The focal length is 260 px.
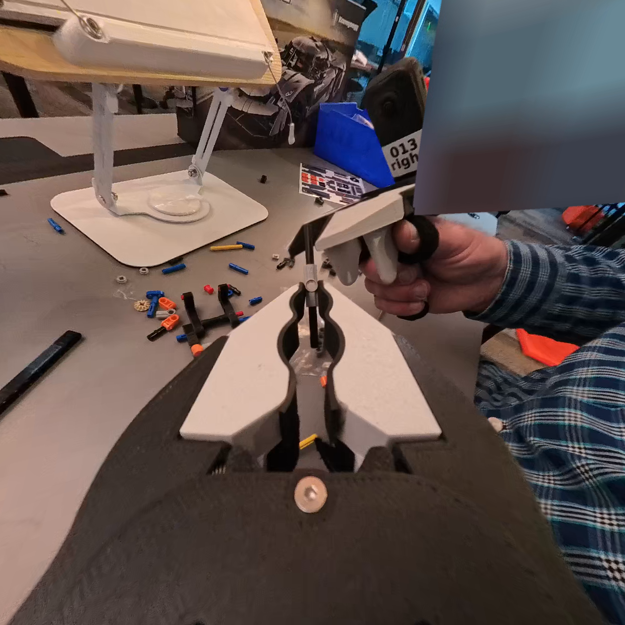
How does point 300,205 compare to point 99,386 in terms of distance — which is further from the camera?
point 300,205

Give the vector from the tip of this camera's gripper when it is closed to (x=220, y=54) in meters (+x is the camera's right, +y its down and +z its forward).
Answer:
(-0.084, -0.220, 0.088)

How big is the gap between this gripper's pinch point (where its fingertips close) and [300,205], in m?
0.358

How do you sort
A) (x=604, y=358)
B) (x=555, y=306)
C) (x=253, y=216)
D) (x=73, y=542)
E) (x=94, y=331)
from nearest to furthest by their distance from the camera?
1. (x=73, y=542)
2. (x=604, y=358)
3. (x=94, y=331)
4. (x=555, y=306)
5. (x=253, y=216)

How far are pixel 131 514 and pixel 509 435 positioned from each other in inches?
9.38

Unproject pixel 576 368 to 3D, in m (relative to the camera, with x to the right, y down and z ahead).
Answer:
(0.191, 0.041, 0.190)

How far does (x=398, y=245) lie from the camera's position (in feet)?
0.609

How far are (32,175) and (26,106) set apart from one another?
1728 millimetres

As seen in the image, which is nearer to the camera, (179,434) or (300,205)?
(179,434)

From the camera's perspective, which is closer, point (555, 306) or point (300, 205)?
point (555, 306)

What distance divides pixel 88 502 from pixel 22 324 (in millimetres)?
246

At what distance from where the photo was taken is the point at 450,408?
6.9 cm

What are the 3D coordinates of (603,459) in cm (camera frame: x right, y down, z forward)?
(14.8, 7.5, 13.4)

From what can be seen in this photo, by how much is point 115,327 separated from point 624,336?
405 millimetres

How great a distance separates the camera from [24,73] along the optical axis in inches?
6.18

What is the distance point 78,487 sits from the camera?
156 millimetres

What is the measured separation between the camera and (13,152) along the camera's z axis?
1.151 feet

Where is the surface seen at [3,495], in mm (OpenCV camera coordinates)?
(-173, 102, 146)

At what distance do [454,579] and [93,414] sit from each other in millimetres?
227

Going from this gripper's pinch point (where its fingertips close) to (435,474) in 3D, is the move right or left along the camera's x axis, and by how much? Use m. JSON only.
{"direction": "right", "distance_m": 0.026}

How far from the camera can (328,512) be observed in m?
0.047

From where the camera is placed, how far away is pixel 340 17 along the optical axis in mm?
517

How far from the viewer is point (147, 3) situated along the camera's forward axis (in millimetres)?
203

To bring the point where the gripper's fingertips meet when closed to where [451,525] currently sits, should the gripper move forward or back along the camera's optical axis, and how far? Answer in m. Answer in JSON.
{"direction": "back", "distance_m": 0.106}

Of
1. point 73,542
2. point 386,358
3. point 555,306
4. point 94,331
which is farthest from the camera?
point 555,306

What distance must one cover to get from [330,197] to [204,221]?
263 millimetres

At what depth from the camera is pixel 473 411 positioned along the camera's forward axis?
6.9 cm
